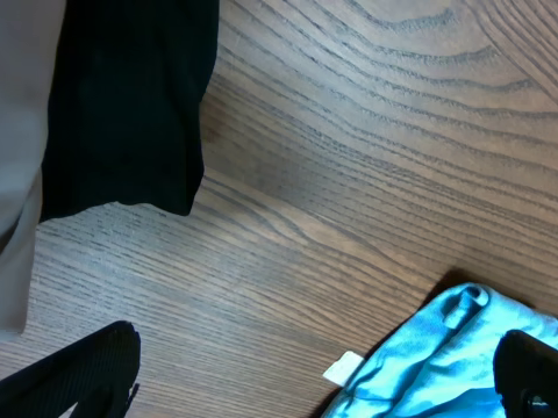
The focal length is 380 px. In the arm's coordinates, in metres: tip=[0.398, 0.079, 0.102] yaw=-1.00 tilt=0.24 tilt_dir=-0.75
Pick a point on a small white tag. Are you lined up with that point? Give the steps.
Small white tag: at (337, 373)
Where the gripper would land: (268, 193)
Gap right in the picture ≈ 0.041 m
Gap up in the picture ≈ -0.134 m
Picture right, in the arm's axes = (cos(yaw), sin(yaw)) = (cos(-1.00), sin(-1.00)) = (0.540, -0.841)
Picture up, in the arm's axes = (-sin(yaw), cos(yaw)) = (0.841, 0.540)
Move = gap right * picture right + gap up * picture up = 0.041 * (0.540, -0.841) + (-0.134) * (0.841, 0.540) = (-0.091, -0.107) m
New position = tip + move = (0.398, 0.079) + (-0.091, -0.107) = (0.307, -0.028) m
Length of the move = sqrt((-0.091)^2 + (-0.107)^2) = 0.140 m
Lined up (within 0.02 m)? 0.140 >= 0.02, so no
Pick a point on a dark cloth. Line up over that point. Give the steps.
Dark cloth: at (136, 45)
Where the gripper would land: (268, 193)
Gap right in the picture ≈ -0.040 m
Gap up in the picture ≈ 0.069 m
Picture right, in the arm's axes = (cos(yaw), sin(yaw)) = (cos(-1.00), sin(-1.00)) = (0.540, -0.841)
Picture up, in the arm's axes = (-sin(yaw), cos(yaw)) = (0.841, 0.540)
Move = gap right * picture right + gap up * picture up = -0.040 * (0.540, -0.841) + 0.069 * (0.841, 0.540) = (0.036, 0.071) m
New position = tip + move = (0.398, 0.079) + (0.036, 0.071) = (0.434, 0.150) m
Length of the move = sqrt(0.036^2 + 0.071^2) = 0.080 m
Lined up already (within 0.02 m)? 0.080 >= 0.02, so no
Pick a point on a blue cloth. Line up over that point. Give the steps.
Blue cloth: at (426, 377)
Where the gripper would land: (268, 193)
Gap right in the picture ≈ 0.097 m
Gap up in the picture ≈ -0.132 m
Picture right, in the arm's axes = (cos(yaw), sin(yaw)) = (cos(-1.00), sin(-1.00)) = (0.540, -0.841)
Picture up, in the arm's axes = (-sin(yaw), cos(yaw)) = (0.841, 0.540)
Move = gap right * picture right + gap up * picture up = 0.097 * (0.540, -0.841) + (-0.132) * (0.841, 0.540) = (-0.059, -0.153) m
New position = tip + move = (0.398, 0.079) + (-0.059, -0.153) = (0.339, -0.074) m
Length of the move = sqrt((-0.059)^2 + (-0.153)^2) = 0.164 m
Lined up already (within 0.02 m)? 0.164 >= 0.02, so no
